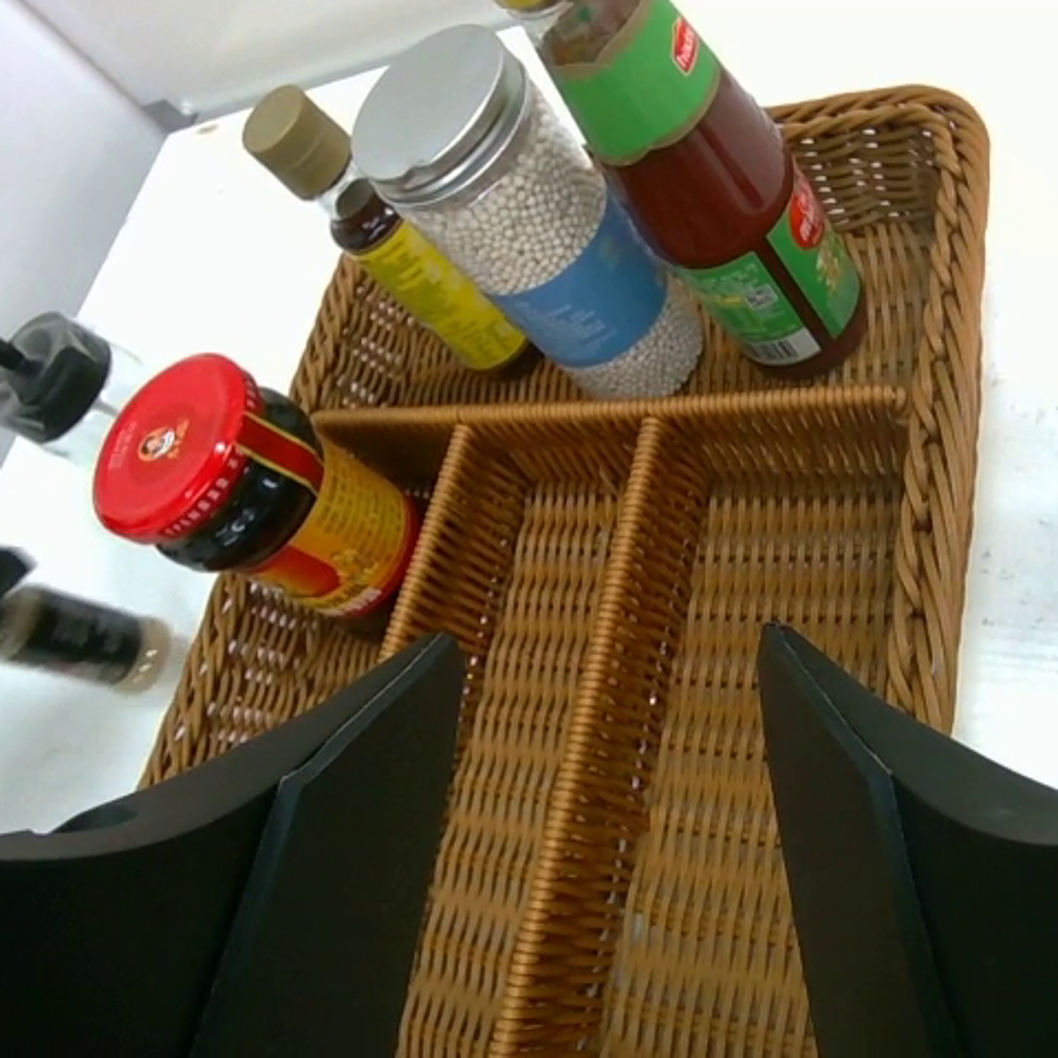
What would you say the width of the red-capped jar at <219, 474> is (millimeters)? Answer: Approx. 59 mm
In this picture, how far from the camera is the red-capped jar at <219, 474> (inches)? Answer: Approx. 10.2 in
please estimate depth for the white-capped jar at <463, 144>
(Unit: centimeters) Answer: Approx. 24.4 cm
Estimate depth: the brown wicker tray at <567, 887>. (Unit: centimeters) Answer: Approx. 25.7 cm
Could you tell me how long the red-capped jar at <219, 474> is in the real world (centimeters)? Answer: Approx. 10.8 cm
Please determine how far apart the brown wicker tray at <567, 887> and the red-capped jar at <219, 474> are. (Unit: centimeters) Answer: Approx. 16.2 cm
